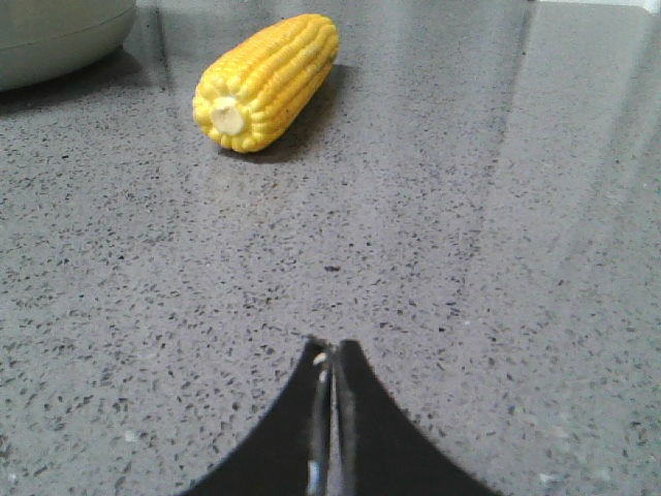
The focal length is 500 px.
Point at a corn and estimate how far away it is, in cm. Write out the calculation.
Position in the image: (251, 93)
Opposite edges: (234, 49), (304, 105)
Apparent span = √((304 − 234)² + (105 − 49)²) = 90 px
Actual span ≈ 4.7 cm
Depth = focal length × actual span ÷ apparent span = 500 × 4.7 ÷ 90 = 26.1 cm
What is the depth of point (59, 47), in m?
0.31
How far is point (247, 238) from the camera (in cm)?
21.7
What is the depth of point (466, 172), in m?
0.27
